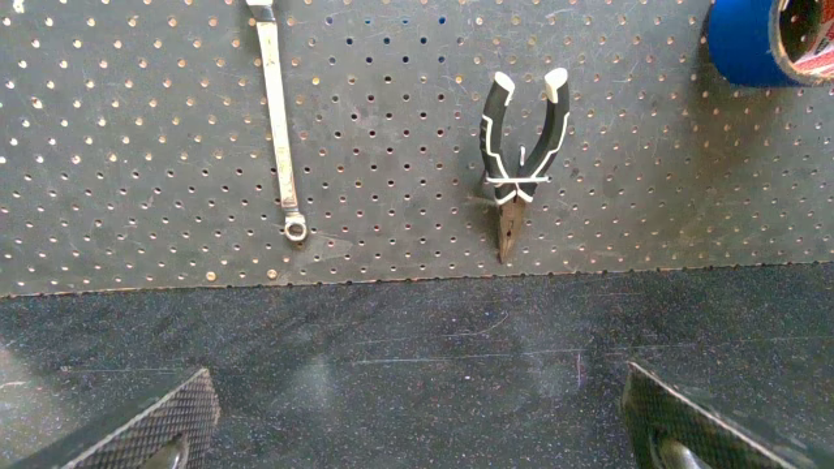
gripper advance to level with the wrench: 23.1 centimeters.
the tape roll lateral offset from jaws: Right by 21.4 centimeters.
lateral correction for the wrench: Left by 10.7 centimeters.
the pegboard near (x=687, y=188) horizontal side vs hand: Right.
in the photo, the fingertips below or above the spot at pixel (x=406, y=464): Above.
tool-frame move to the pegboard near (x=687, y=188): Right by 22.0 centimeters, down by 4.9 centimeters, forward by 28.2 centimeters.
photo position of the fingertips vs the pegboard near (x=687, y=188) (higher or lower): Lower.
